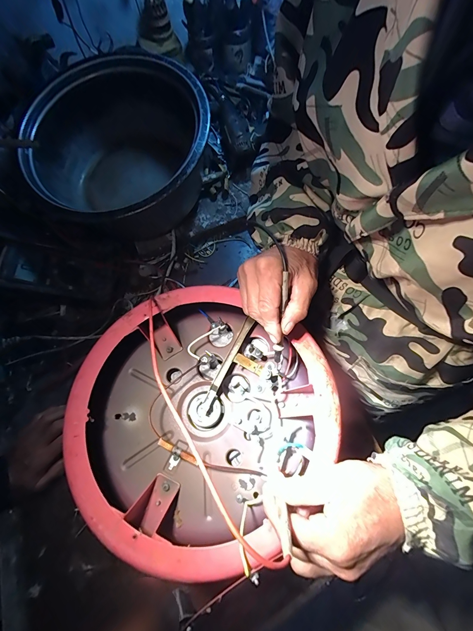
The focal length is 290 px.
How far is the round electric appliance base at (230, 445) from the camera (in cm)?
35.6
